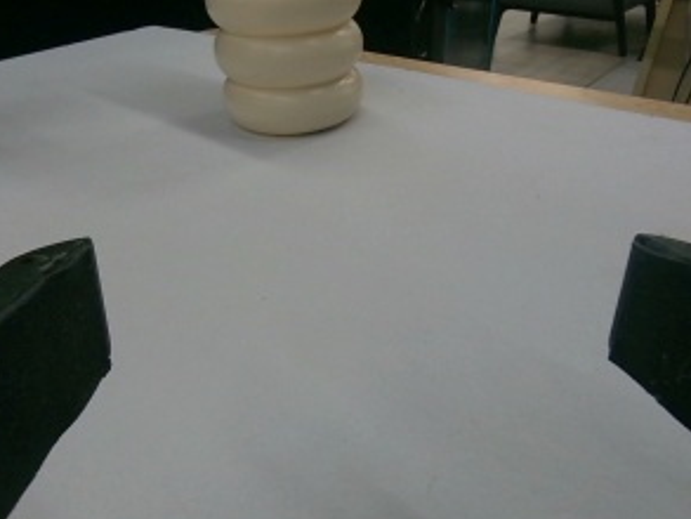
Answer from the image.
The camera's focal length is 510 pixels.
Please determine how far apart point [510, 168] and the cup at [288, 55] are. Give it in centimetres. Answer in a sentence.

Measured in 3D, the distance from point [510, 168] to the cup at [288, 55] is 15.3 cm.

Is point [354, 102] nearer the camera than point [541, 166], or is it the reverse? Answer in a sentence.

The nearer to the camera, of point [354, 102] and point [541, 166], is point [541, 166].

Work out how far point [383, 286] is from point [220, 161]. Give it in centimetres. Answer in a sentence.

Measured in 3D, the distance from point [383, 286] to point [220, 161] is 16.0 cm.

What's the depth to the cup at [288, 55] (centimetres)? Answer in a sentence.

The range from the camera to the cup at [288, 55] is 32.2 cm.

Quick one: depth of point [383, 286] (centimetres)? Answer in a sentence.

The distance from the camera to point [383, 286] is 22.1 cm.

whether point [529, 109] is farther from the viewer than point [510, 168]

yes

